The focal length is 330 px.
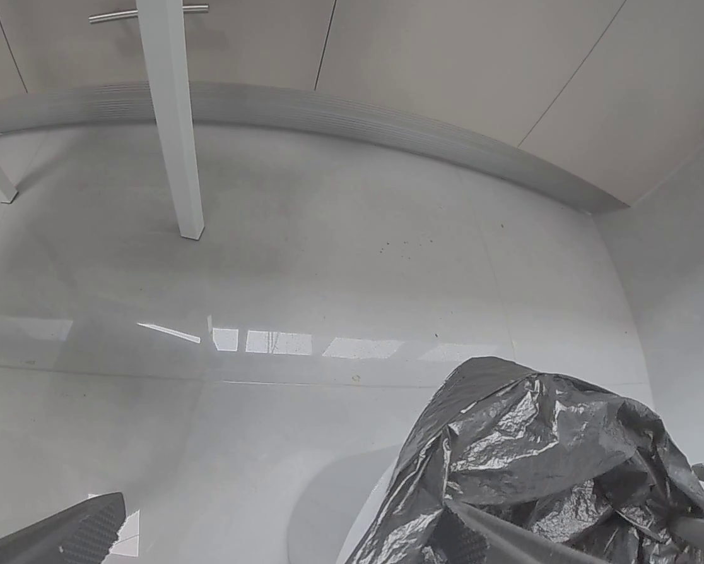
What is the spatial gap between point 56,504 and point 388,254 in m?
0.54

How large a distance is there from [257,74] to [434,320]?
1.413 ft

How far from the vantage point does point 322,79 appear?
0.46 meters

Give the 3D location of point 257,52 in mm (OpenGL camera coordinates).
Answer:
(-111, 322, -402)

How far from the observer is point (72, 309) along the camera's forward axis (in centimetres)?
30.2

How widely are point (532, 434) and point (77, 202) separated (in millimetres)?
570

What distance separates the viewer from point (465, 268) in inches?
21.43

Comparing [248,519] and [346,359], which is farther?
[346,359]

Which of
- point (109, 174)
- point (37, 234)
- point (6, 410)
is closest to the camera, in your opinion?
point (6, 410)

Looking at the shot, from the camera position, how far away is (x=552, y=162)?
0.62m

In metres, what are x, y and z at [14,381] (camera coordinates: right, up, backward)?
(-0.380, -0.100, -0.233)

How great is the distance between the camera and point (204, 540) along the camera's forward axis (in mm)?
236

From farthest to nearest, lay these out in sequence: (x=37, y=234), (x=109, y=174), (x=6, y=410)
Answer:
1. (x=109, y=174)
2. (x=37, y=234)
3. (x=6, y=410)

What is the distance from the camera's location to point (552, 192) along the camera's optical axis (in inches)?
30.71

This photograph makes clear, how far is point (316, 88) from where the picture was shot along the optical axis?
46.7 cm

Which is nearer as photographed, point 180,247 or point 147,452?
point 147,452

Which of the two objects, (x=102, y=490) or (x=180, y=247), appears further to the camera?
(x=180, y=247)

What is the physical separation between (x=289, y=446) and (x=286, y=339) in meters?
0.12

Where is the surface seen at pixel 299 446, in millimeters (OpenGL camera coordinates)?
(-51, -175, -321)

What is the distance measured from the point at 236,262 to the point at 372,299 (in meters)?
0.19

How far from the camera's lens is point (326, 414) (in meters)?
0.35

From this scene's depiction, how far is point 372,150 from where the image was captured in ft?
2.06

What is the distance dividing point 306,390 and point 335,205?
0.29 metres
